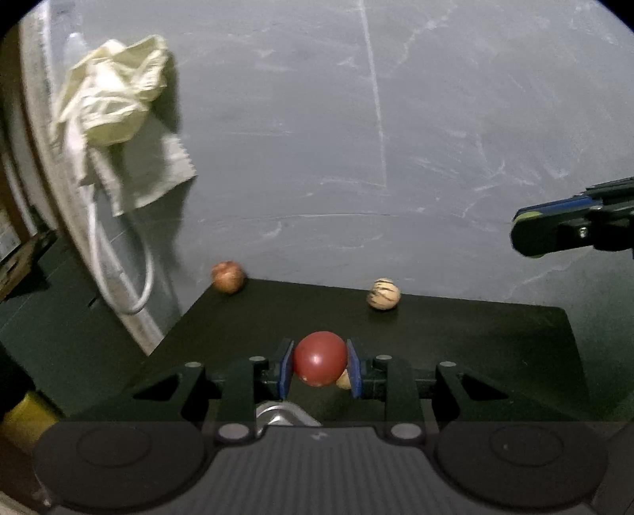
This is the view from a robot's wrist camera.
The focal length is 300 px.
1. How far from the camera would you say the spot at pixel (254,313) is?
around 0.515 m
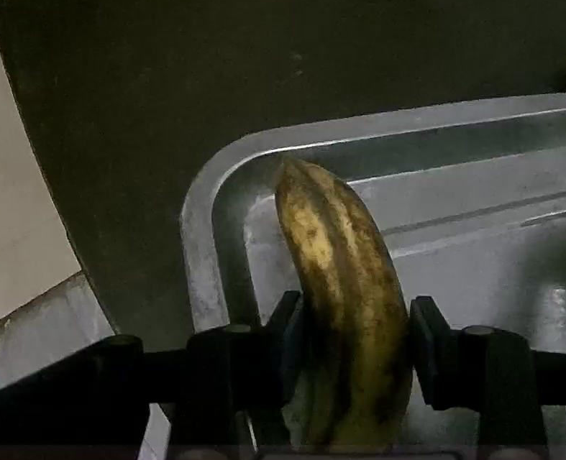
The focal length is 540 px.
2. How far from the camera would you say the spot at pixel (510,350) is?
around 0.093 m
